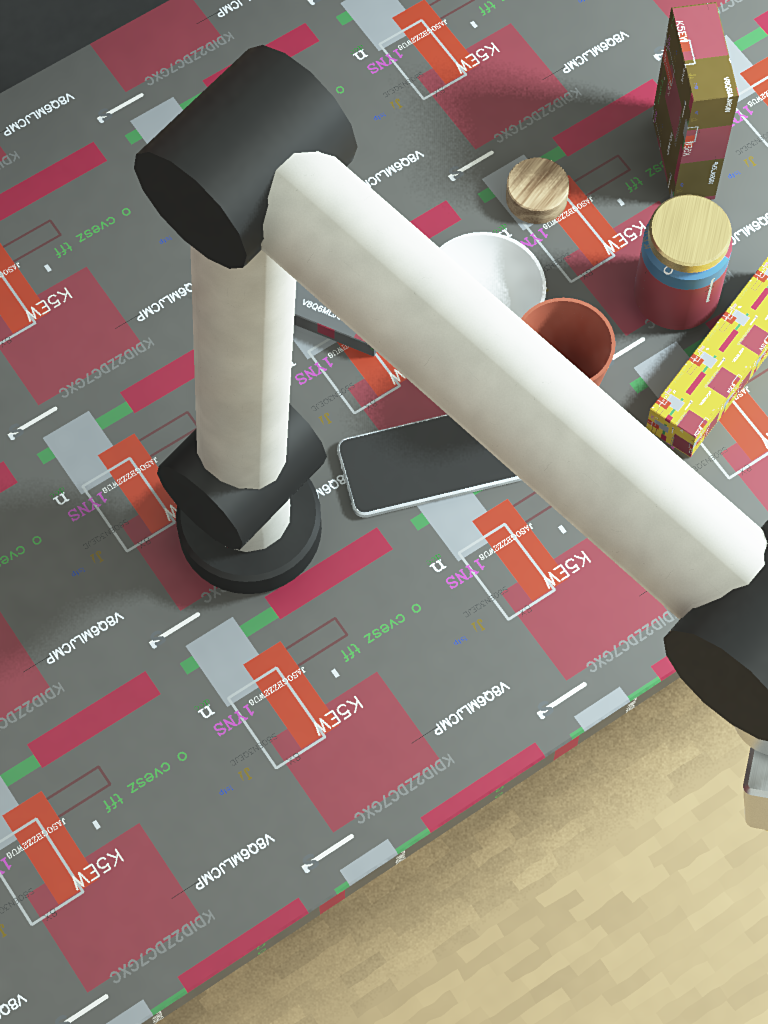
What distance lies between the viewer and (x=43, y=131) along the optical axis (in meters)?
2.211

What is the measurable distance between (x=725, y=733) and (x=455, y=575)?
68.8 centimetres

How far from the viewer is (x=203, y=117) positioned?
1.435 metres

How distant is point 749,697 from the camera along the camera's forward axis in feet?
4.535

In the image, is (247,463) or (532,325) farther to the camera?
(532,325)

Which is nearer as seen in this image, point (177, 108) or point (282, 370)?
point (282, 370)

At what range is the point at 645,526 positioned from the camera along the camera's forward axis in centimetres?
139.1

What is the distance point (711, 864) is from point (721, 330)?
2.342 feet

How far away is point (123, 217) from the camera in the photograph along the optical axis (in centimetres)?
217.5

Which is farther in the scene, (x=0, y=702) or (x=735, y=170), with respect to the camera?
(x=735, y=170)

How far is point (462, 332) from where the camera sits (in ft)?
4.631

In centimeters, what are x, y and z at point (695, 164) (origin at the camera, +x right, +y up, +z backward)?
(26.9, 30.1, -212.1)

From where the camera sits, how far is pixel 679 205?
2.047m

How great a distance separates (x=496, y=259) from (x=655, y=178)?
0.558 ft

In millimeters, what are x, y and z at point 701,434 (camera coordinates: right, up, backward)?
(267, 65, -2059)

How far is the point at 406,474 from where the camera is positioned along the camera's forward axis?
81.29 inches

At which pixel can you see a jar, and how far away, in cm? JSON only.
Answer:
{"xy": [683, 262], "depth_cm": 202.5}

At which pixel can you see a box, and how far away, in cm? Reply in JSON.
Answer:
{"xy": [694, 101], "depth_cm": 202.8}

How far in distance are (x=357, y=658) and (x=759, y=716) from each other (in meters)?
0.658
